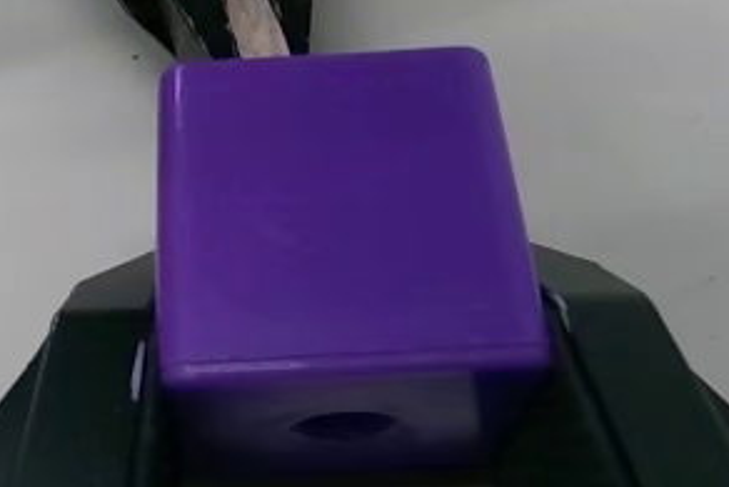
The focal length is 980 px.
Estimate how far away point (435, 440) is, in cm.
8.2
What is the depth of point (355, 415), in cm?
7.6
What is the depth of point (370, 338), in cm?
7.0
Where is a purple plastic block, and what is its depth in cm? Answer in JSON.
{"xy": [348, 298], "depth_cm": 7.2}
